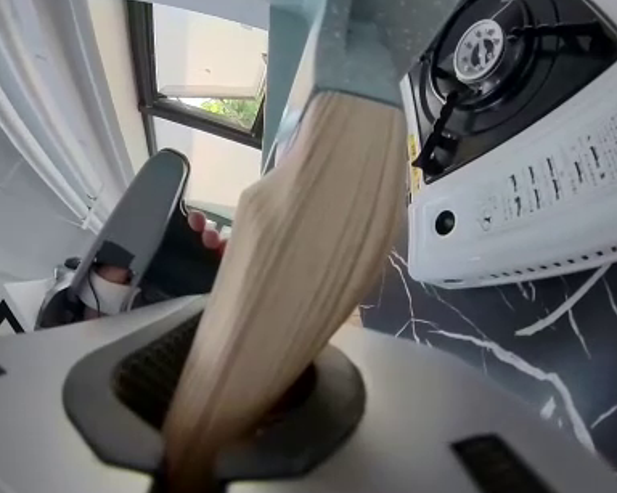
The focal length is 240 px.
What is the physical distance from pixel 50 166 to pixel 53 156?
0.386 feet

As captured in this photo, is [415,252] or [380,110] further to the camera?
[415,252]

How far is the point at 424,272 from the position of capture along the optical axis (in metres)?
0.247

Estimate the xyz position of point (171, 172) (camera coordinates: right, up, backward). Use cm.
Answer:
(-7.9, 4.1, -12.0)

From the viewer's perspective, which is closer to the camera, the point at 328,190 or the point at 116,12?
the point at 328,190

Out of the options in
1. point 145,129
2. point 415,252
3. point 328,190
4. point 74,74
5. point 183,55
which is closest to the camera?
point 328,190

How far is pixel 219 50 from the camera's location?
3.348ft

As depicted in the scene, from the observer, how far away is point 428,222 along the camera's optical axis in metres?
0.247

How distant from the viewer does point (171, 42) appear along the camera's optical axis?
917 mm

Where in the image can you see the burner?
[471,48]

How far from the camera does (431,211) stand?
0.805ft

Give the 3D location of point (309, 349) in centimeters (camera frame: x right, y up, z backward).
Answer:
(0.1, -2.7, -6.6)

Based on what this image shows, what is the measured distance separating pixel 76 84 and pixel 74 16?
0.483 m

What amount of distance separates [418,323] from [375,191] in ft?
1.047

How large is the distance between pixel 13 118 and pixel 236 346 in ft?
4.429

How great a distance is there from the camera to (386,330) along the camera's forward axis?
377 mm

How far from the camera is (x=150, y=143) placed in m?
1.750

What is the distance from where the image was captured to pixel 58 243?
2.641m
